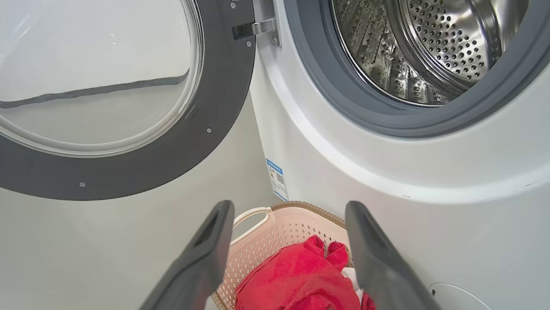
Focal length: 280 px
The camera is separated from point column 247, row 73 by 441 millimeters.
The clothes at column 303, row 295 appears at a camera distance of 314 millimeters.
Depth-wise, of point column 151, row 92 and the bare steel drum at column 419, row 26, the nearer is point column 151, row 92.
From the lens, point column 456, row 210 is about 281 millimeters away.
